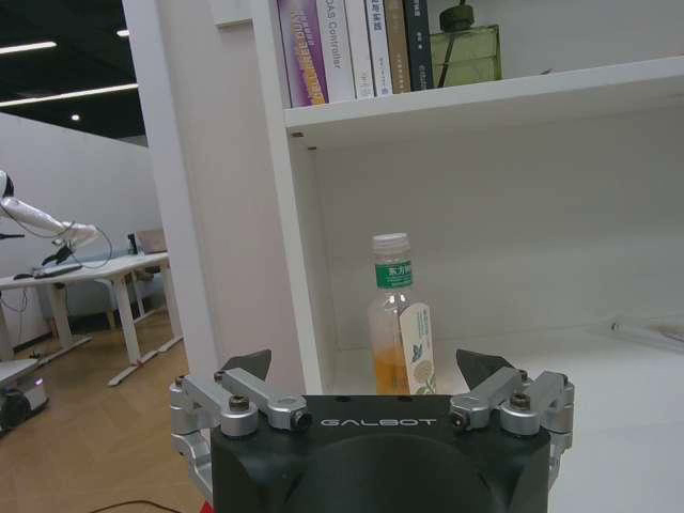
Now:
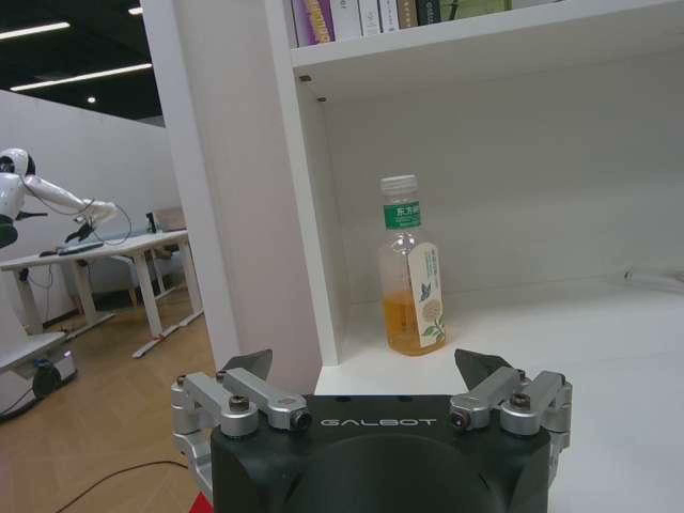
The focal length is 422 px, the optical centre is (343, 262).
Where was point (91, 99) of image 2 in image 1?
[75, 117]
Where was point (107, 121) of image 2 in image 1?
[90, 140]
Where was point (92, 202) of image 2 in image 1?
[72, 225]
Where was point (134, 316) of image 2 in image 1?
[111, 341]
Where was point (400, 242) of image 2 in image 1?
[391, 300]
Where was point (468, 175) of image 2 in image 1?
[457, 224]
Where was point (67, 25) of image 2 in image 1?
[53, 44]
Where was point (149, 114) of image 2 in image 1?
[131, 133]
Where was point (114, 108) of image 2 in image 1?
[98, 127]
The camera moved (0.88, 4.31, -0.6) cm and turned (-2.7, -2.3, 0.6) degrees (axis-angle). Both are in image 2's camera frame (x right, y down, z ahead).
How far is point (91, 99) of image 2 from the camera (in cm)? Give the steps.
Same point in image 1: (75, 117)
Lens distortion: small
With the camera's turn undone = (75, 117) rotated by (2.7, 2.3, -0.6) degrees = (92, 101)
Shift in y = 101 - 99 = 2 px, too small to triangulate
Depth by eye ≈ 574.8 cm
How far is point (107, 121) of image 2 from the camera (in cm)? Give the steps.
Same point in image 1: (90, 140)
Lens distortion: small
With the camera's turn undone = (90, 140) rotated by (2.7, 2.3, -0.6) degrees = (108, 124)
Shift in y = 124 - 121 = 3 px, too small to triangulate
Depth by eye ≈ 486.5 cm
